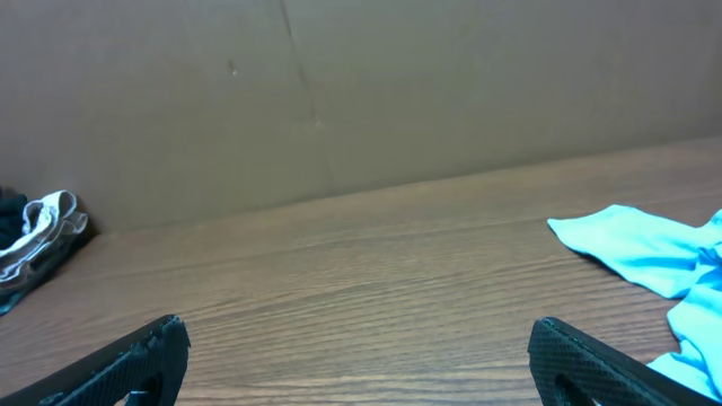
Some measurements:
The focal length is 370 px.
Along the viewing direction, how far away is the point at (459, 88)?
around 22.1 in
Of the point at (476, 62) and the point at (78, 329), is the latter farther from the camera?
no
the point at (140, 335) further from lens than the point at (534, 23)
no
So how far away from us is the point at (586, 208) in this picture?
around 17.9 in
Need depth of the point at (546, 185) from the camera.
around 20.9 in
